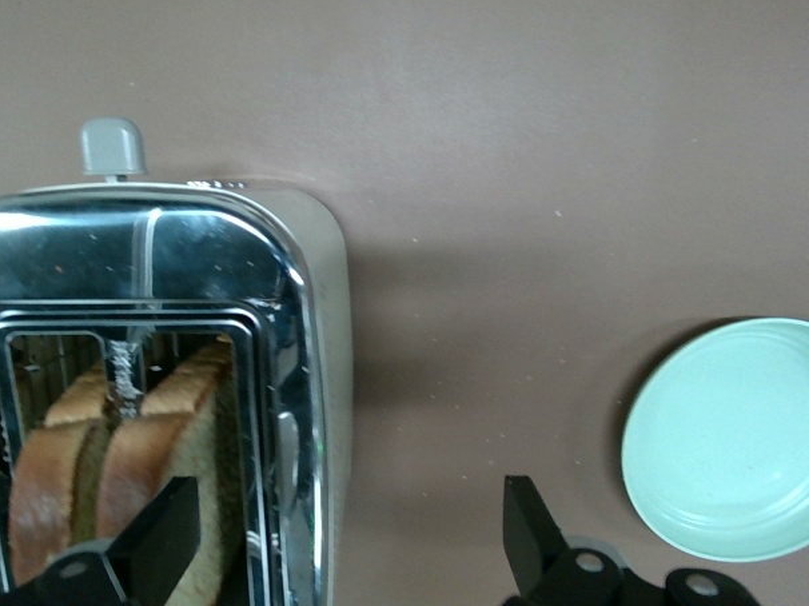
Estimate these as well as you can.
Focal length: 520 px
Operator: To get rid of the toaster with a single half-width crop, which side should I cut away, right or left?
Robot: left
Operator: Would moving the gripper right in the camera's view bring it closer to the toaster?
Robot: no
